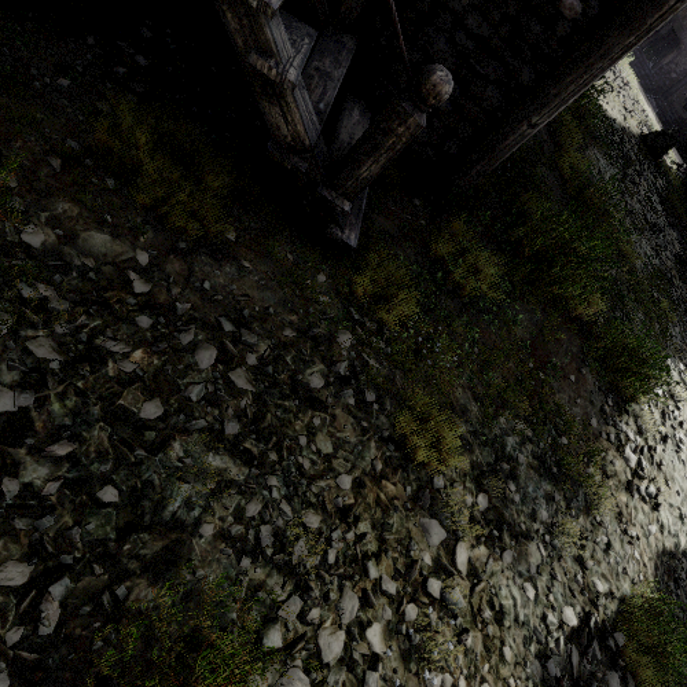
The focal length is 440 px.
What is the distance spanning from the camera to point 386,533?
366cm

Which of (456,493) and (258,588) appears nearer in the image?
(258,588)

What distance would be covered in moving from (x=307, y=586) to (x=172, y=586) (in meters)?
0.96

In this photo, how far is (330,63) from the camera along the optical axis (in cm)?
463

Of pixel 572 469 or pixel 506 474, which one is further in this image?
pixel 572 469

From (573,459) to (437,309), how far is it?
2.53 meters

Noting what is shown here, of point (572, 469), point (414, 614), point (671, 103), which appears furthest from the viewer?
point (671, 103)

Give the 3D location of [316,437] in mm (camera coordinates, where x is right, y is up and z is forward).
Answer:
(-232, -792, 3666)

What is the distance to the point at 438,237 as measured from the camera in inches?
229

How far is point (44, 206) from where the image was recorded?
305 cm

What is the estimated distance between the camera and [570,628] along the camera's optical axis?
4.65 meters

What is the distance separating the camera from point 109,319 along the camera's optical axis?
9.86 ft

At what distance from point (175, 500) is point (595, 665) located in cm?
480

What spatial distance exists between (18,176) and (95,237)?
2.02ft

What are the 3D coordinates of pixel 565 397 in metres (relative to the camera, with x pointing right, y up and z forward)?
(3.01, -0.74, 6.10)

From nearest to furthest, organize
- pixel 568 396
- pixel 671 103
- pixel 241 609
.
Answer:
pixel 241 609 → pixel 568 396 → pixel 671 103

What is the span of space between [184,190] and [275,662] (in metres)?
3.59

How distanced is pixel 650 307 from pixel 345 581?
30.9 feet

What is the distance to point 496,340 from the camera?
5776 millimetres

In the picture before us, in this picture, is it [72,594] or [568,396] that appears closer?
[72,594]

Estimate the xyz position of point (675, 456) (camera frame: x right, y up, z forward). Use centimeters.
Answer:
(549, -189, 749)

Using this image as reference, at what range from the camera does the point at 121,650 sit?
2.31 m

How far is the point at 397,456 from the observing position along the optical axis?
13.6 feet
